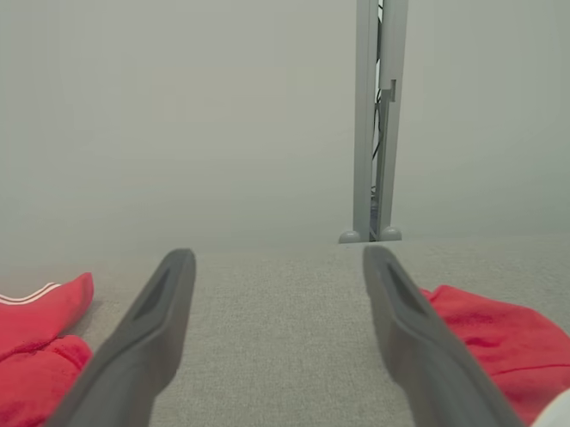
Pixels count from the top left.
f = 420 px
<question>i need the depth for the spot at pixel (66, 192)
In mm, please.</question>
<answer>752 millimetres</answer>
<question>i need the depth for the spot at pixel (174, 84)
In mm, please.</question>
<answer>675 millimetres</answer>
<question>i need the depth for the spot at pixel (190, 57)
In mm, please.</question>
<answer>658 millimetres</answer>
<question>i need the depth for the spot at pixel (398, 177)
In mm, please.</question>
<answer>747 millimetres</answer>
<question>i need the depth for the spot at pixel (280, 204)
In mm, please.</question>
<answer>757 millimetres</answer>
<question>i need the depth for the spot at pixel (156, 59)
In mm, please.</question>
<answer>660 millimetres</answer>
